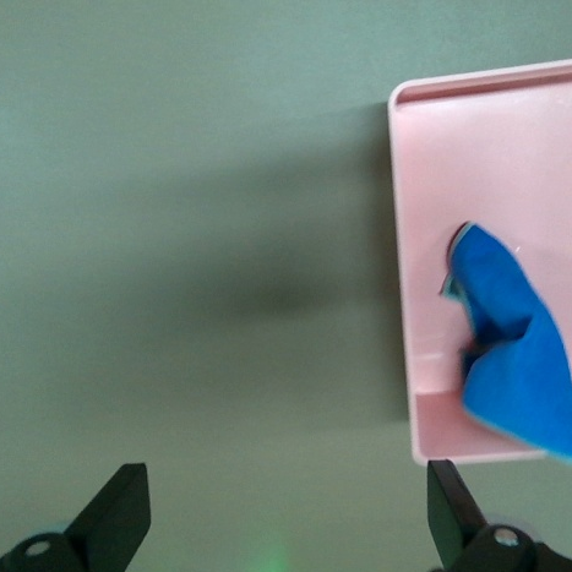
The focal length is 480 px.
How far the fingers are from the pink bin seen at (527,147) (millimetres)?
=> roughly 380mm
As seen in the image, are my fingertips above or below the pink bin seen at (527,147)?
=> below
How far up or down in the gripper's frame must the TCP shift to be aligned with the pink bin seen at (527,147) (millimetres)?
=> up 162mm
